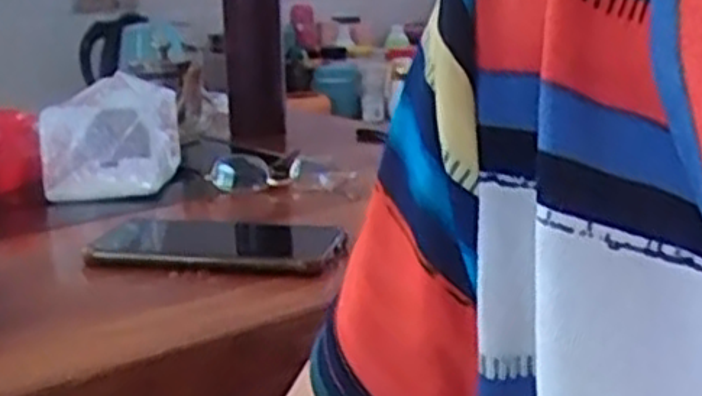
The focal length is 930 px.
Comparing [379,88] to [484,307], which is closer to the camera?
[484,307]

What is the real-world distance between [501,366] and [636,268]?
0.185 feet

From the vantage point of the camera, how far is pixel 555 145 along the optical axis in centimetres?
25.9

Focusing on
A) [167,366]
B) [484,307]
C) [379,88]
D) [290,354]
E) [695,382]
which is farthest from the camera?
[379,88]

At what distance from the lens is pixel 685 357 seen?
0.816 ft

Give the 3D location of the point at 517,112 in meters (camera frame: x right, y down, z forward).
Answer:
(0.050, -0.026, 0.284)

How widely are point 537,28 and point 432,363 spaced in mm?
110

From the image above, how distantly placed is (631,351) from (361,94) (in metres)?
2.03

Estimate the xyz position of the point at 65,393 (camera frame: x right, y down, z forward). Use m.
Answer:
(-0.128, 0.088, 0.412)

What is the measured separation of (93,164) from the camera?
777 millimetres

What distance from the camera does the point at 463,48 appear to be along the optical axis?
0.956 ft

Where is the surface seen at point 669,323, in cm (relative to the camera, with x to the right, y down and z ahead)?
(8.4, 3.3, 25.1)

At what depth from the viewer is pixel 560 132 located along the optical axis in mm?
259

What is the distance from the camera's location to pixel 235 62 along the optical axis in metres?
1.04

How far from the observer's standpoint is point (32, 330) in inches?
18.94

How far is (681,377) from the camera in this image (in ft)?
0.81

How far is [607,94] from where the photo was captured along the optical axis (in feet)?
0.85

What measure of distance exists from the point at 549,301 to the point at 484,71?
0.07 m

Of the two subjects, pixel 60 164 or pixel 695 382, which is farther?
pixel 60 164

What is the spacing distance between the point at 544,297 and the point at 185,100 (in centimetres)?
78.9

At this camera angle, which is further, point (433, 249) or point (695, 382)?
point (433, 249)

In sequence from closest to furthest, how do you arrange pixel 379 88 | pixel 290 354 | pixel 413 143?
pixel 413 143 → pixel 290 354 → pixel 379 88
